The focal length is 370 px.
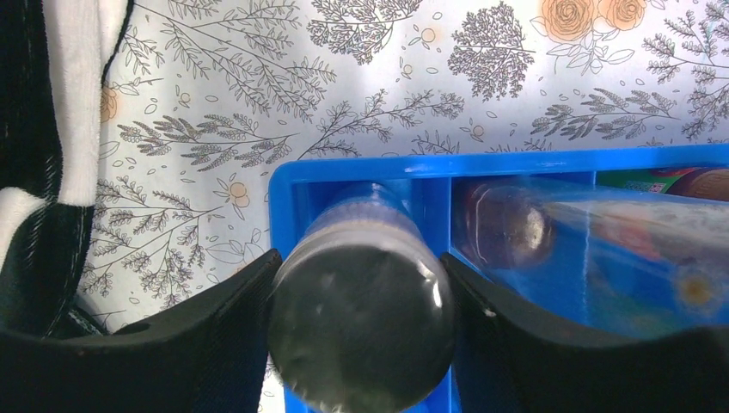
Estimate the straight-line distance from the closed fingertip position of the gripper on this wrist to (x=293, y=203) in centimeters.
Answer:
4.4

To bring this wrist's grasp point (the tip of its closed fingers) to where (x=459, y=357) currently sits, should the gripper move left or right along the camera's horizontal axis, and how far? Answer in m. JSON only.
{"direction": "right", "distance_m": 0.031}

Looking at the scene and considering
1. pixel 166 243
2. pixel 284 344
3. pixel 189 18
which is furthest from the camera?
pixel 166 243

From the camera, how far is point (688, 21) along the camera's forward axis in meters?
0.257

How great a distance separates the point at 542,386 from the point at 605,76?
27.0 centimetres

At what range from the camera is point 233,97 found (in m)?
0.240

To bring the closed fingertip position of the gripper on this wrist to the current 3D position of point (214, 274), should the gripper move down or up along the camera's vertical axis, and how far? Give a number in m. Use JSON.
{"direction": "down", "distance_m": 0.026}

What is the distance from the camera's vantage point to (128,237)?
24.8cm

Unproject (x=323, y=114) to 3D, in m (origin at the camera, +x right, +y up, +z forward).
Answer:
(-0.028, 0.064, 0.246)

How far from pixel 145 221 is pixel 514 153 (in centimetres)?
23.3

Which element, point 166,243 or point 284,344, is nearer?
point 284,344

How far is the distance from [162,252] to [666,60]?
0.378m

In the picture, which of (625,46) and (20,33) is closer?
(20,33)

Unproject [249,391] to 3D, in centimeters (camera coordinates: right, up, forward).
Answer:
(-3.3, -5.1, 10.4)

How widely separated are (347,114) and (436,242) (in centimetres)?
10.3

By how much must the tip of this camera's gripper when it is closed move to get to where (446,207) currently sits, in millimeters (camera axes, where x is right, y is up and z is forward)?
(47, 20, 56)

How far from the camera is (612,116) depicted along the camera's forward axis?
10.36 inches

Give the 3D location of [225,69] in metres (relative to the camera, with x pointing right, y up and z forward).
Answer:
(-0.091, 0.091, 0.237)

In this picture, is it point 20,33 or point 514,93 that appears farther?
point 514,93

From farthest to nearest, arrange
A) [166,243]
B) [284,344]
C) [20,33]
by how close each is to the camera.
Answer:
[166,243]
[20,33]
[284,344]

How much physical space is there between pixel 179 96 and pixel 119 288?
0.451 feet

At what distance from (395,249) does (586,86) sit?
240 millimetres

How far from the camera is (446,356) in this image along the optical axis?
10.0 cm

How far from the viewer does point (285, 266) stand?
10.2 centimetres

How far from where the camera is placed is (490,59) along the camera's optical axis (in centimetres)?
25.0

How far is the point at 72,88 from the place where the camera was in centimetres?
20.4

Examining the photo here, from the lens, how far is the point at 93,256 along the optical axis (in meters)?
0.248
